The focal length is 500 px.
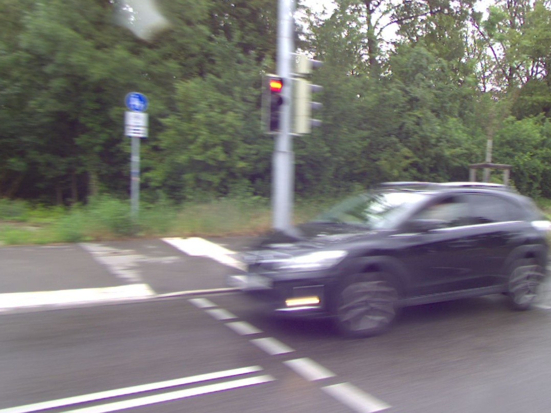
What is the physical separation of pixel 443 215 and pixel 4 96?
51.9 feet

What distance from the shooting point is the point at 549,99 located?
30853 millimetres

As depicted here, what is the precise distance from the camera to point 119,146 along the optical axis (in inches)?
577

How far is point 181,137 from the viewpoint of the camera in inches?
571

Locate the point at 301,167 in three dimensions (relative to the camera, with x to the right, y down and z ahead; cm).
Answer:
(82, -117, 1573)

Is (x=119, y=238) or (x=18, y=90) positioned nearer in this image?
(x=119, y=238)

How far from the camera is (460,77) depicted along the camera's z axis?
35.6ft

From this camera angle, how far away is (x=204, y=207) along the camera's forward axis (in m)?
13.0

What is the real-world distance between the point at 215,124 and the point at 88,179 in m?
5.55

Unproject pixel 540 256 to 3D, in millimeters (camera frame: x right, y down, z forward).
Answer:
(3470, 628, 6434)

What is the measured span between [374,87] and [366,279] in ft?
46.6

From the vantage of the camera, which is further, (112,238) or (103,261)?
(112,238)

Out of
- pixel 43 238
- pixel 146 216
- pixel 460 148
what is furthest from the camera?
pixel 460 148

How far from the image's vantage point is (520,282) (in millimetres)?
6529

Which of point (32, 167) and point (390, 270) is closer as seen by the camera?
point (390, 270)

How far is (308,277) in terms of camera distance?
550 cm

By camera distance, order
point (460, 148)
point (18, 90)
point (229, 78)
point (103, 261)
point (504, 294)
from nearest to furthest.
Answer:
point (504, 294), point (103, 261), point (229, 78), point (18, 90), point (460, 148)

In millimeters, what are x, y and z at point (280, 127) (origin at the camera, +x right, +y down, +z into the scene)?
(93, -1318, 8629)

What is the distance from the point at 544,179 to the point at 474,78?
1570cm

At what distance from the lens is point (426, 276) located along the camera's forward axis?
555 centimetres

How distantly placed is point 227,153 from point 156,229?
4087mm

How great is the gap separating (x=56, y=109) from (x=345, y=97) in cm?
950

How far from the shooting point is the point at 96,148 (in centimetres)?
1642
